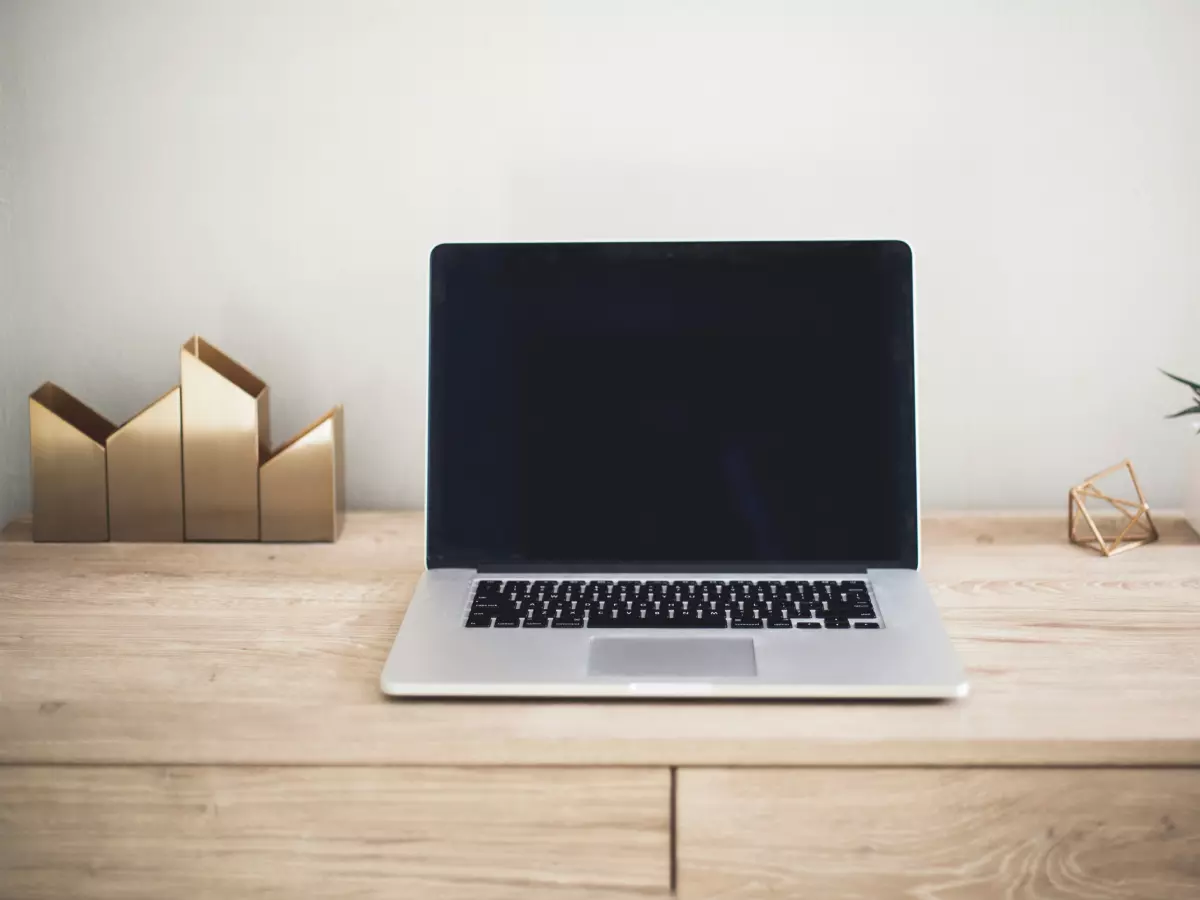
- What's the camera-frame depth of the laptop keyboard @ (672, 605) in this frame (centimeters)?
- 109.9 cm.
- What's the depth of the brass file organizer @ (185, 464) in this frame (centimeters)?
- 123.9 cm.
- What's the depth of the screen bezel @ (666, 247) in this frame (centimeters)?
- 116.3 cm.
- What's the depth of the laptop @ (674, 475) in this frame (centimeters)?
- 116.8 cm.
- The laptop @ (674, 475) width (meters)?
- 0.351 m.
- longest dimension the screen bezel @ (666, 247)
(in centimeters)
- 35.3 cm.
